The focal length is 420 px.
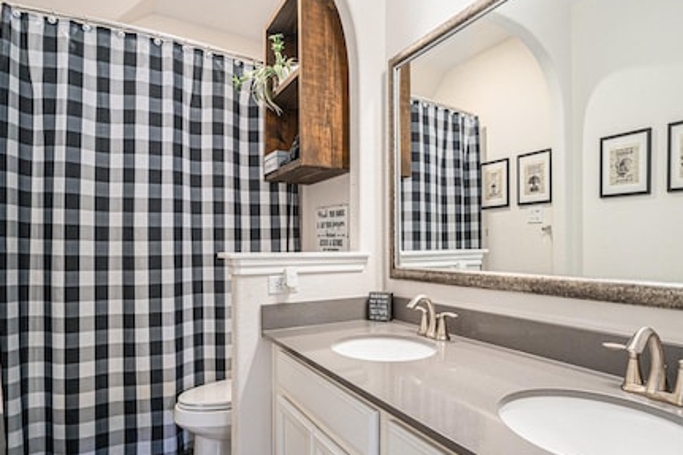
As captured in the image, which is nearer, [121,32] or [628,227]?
[628,227]

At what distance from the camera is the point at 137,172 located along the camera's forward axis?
239 cm

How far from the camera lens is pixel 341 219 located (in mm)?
2240

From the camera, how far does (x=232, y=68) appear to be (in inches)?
103

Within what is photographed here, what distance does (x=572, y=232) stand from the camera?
1.08m

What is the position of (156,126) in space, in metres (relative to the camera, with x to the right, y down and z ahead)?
(-0.94, -0.52, 2.43)

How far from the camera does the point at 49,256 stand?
2.24 metres

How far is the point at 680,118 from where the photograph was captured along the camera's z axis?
33.1 inches

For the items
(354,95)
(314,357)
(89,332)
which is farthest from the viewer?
(89,332)

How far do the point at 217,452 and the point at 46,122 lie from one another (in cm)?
174

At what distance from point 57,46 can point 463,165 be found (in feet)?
6.70

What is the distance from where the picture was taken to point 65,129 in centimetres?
228

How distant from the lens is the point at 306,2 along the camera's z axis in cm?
201

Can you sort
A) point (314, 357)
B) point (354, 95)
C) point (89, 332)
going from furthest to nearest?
point (89, 332) > point (354, 95) > point (314, 357)

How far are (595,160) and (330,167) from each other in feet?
3.90

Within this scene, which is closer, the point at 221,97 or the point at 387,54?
the point at 387,54

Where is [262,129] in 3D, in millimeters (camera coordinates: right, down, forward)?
(-438, -572, 2631)

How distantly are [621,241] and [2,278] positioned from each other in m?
2.50

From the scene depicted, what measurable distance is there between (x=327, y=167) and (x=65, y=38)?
1418mm

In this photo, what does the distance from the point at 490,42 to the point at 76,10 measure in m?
2.60

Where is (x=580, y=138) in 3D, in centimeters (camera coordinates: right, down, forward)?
(64, -24, 106)

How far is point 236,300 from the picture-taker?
1657 mm

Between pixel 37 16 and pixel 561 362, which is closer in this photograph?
pixel 561 362
